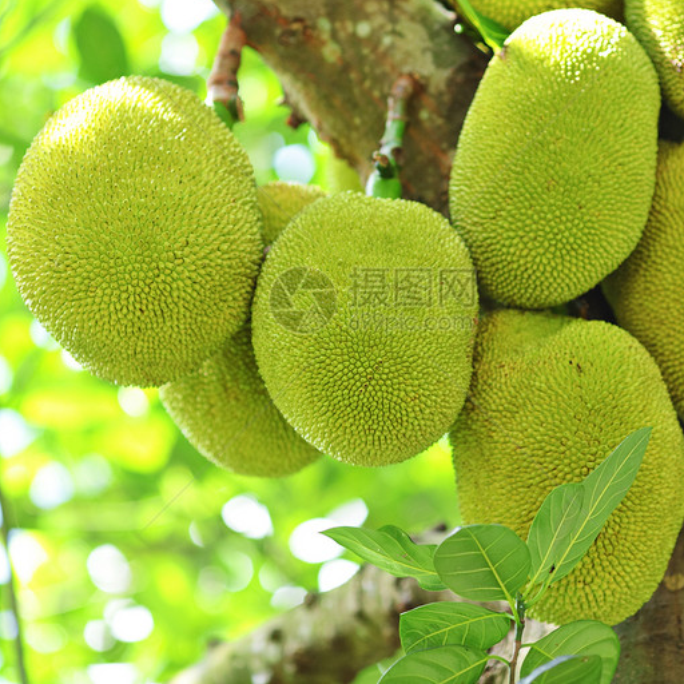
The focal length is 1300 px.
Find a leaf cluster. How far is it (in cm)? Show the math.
Location: (508, 583)
Endpoints: (382, 676), (647, 444)
Apparent span = sqrt((647 - 382)^2 + (676 - 444)^2) = 352 px
Real span: about 25.6 cm
Depth = focal length * real span / apparent span = 1300 * 25.6 / 352 = 94.5 cm
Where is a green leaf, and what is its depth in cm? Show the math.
Location: (600, 500)
Endpoints: (535, 600), (645, 426)
Apparent span = sqrt((645 - 535)^2 + (600 - 426)^2) = 206 px
Real span: about 15.1 cm
Depth = focal length * real span / apparent span = 1300 * 15.1 / 206 = 95.3 cm
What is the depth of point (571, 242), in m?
1.125
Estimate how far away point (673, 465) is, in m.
1.095
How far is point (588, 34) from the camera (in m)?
1.144
